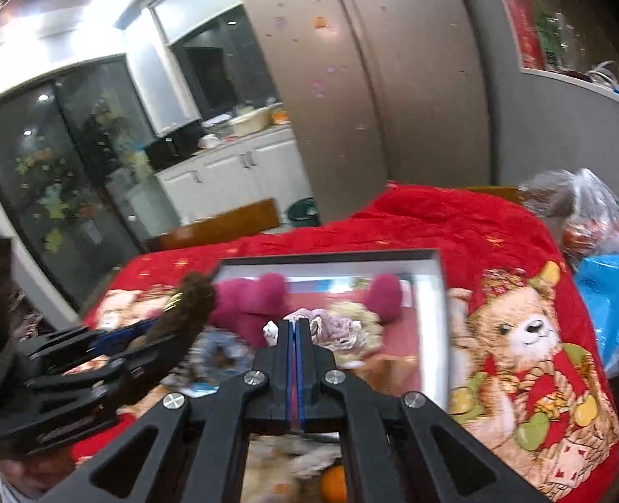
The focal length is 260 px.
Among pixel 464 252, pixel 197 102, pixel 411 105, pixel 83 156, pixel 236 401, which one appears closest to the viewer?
pixel 236 401

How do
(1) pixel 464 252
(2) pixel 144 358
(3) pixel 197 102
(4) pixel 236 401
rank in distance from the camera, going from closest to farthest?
1. (4) pixel 236 401
2. (2) pixel 144 358
3. (1) pixel 464 252
4. (3) pixel 197 102

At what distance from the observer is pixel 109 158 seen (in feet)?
4.831

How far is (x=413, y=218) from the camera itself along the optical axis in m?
0.378

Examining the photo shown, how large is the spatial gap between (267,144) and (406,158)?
90.5 centimetres

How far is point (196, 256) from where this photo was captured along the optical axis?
0.500 meters

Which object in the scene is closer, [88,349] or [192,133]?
[88,349]

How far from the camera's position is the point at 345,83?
0.885 m

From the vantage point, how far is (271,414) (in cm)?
6.7

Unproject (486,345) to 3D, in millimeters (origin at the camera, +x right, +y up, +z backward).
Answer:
(180, -92, -200)

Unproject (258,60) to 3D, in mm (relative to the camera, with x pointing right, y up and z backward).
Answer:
(-361, 1464, -1542)

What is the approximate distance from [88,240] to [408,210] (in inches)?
77.16

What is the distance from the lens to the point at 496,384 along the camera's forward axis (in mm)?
167

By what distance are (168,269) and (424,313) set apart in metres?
0.489

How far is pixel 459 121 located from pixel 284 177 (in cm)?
114.4

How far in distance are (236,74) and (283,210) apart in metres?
1.208

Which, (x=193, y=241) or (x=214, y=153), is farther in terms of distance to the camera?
(x=214, y=153)

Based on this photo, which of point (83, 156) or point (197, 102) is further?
point (197, 102)

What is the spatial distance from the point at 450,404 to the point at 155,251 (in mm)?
801

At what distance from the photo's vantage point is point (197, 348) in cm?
22.2

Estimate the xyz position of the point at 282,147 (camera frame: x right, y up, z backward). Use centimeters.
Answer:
(-16.6, 65.9, -152.9)

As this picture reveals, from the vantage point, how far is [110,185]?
1.516 m

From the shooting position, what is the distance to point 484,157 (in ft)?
2.983
